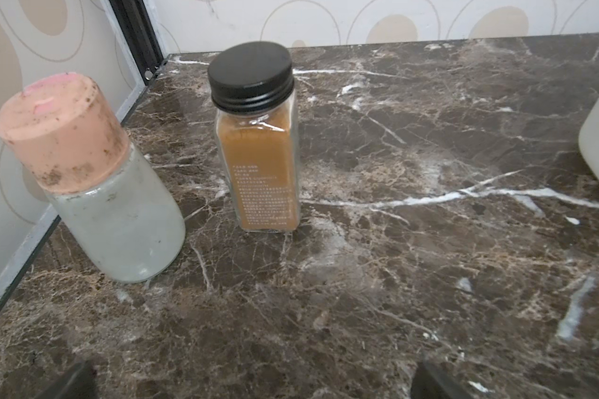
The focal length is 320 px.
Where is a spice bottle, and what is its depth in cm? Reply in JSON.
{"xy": [260, 163], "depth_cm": 17.1}
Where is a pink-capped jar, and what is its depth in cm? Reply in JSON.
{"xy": [107, 192], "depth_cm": 16.2}
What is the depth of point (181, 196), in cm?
25.5
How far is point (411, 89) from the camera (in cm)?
29.4
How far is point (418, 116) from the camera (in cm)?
27.0
